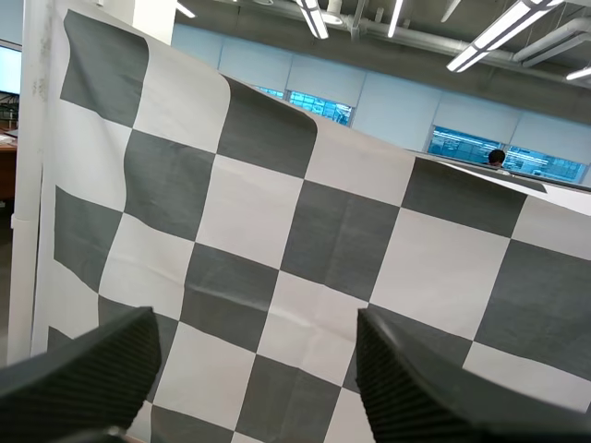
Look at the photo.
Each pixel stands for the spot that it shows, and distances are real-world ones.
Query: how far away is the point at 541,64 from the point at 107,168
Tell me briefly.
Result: Around 579.6 centimetres.
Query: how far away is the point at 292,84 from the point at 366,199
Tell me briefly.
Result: Around 571.9 centimetres.
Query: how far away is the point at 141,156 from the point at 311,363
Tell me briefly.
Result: Around 46.2 centimetres.
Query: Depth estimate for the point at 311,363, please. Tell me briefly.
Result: 60.4 centimetres from the camera.
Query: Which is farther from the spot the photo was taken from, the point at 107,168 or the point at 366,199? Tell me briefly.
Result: That's the point at 107,168.
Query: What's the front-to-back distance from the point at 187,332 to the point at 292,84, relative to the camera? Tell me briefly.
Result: 515.8 centimetres.
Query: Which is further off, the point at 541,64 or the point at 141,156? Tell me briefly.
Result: My answer is the point at 541,64.
